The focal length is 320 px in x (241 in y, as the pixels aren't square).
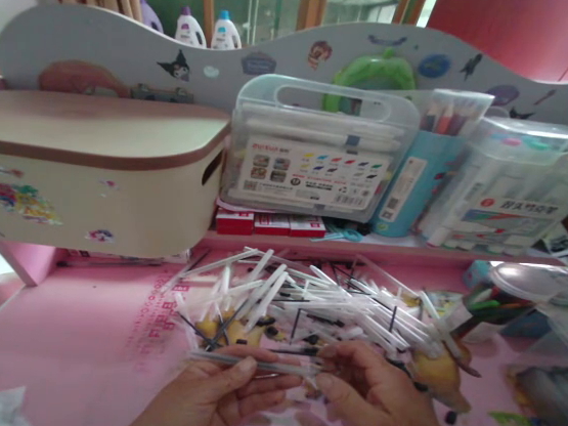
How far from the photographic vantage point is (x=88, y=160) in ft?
0.65

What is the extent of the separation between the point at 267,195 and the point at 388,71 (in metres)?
0.19

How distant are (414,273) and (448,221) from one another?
0.23 m

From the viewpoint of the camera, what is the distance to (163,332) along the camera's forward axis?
0.36m

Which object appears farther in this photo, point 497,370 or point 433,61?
point 497,370

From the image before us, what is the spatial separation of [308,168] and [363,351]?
0.743 ft

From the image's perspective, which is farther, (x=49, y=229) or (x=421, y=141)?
(x=421, y=141)

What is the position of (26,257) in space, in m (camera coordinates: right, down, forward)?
(-0.322, 0.074, 0.377)

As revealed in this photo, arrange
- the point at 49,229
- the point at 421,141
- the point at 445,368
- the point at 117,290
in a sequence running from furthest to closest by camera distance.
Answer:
the point at 117,290 > the point at 445,368 > the point at 421,141 > the point at 49,229

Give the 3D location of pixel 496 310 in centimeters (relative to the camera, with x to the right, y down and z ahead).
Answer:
(24.4, 15.1, 36.5)

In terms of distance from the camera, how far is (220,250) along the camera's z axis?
1.645ft

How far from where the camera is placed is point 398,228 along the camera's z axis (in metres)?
0.36

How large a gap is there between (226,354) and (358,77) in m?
0.37

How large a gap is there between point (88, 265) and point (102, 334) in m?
0.15

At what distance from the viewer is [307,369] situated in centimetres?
27.1

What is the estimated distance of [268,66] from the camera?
0.33m

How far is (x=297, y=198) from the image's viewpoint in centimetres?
33.2

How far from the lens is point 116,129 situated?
0.789ft

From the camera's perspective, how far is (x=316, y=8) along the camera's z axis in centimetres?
205.2

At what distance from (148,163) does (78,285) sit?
13.23 inches

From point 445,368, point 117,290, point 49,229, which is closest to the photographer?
point 49,229

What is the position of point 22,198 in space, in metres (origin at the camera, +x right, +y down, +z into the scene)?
(-0.189, -0.014, 0.222)
